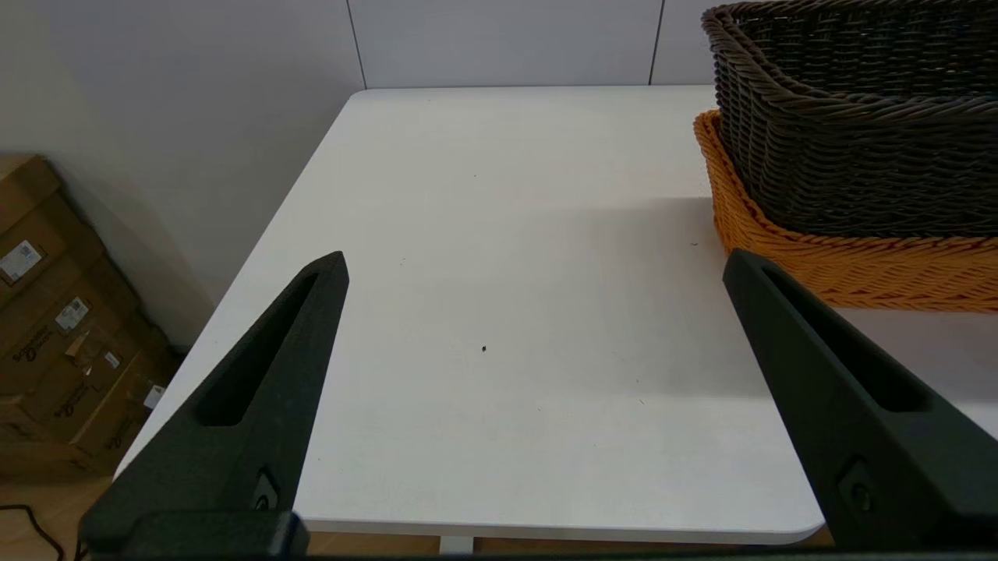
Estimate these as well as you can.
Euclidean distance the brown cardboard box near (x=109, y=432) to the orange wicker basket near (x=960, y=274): 1273 mm
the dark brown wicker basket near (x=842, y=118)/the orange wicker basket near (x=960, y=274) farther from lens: the orange wicker basket
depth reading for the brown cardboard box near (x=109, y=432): 958 mm
